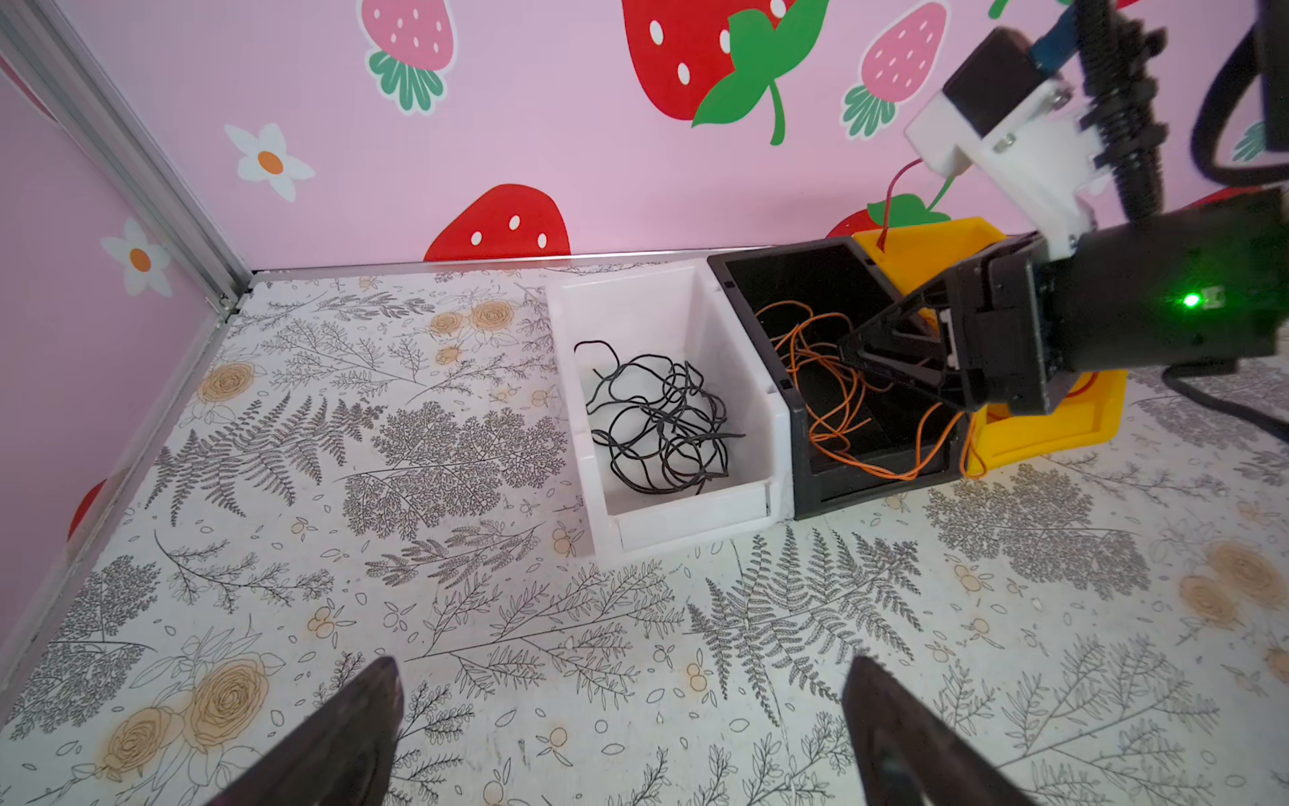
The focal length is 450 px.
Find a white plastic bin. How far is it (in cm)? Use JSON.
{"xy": [655, 309], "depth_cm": 34.4}
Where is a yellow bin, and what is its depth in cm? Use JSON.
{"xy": [928, 247], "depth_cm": 36.9}
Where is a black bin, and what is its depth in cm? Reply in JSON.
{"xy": [826, 275], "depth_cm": 36.3}
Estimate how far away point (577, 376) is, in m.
0.268
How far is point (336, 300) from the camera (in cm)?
42.5
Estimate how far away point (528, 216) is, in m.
0.464
